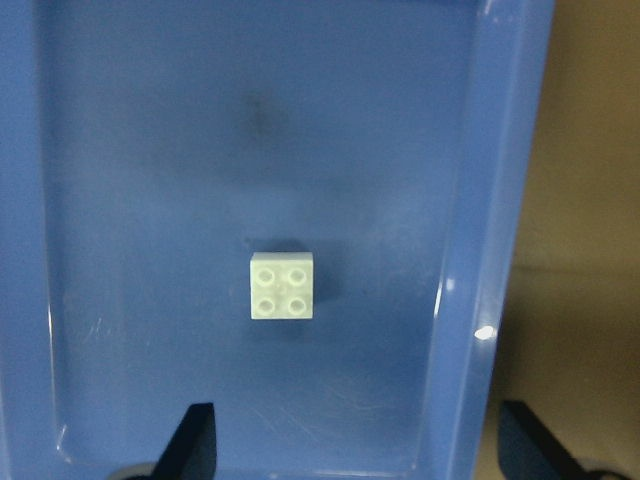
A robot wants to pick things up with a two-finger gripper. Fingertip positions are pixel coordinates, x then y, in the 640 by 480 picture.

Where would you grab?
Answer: [[234, 280], [332, 280]]

